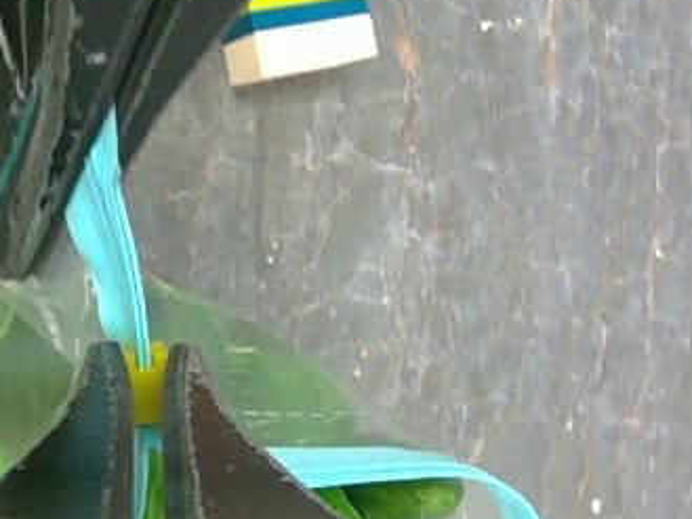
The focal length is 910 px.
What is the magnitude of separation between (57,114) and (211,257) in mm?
305

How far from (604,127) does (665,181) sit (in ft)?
0.199

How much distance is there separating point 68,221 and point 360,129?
13.50 inches

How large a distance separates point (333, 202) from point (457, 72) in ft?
0.350

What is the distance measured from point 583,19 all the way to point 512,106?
76 millimetres

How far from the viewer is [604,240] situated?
574mm

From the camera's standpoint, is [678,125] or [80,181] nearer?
[80,181]

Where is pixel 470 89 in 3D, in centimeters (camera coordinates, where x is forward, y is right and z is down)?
(51.4, 6.4, -9.2)

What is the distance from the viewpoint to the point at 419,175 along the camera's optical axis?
495 millimetres

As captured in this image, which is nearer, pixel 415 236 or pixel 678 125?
pixel 415 236

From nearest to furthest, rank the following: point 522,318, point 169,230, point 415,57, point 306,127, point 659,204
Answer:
1. point 169,230
2. point 306,127
3. point 415,57
4. point 522,318
5. point 659,204

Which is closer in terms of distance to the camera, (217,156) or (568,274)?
(217,156)

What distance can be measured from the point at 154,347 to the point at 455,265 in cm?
38.5

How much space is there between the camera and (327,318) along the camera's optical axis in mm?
464

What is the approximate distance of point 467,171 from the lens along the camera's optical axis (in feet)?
1.686

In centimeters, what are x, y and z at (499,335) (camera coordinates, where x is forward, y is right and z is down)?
(52.9, 8.2, 4.2)

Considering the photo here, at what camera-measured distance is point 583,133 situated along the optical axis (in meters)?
0.562

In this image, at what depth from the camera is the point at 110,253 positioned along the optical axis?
141mm

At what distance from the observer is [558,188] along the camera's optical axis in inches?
21.73

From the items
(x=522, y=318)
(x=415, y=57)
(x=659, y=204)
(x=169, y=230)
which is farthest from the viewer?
(x=659, y=204)

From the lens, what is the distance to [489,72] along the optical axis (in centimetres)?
52.1

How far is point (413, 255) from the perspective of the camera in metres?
0.494

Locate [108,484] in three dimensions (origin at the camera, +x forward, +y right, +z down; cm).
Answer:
(8.5, -2.3, 2.2)
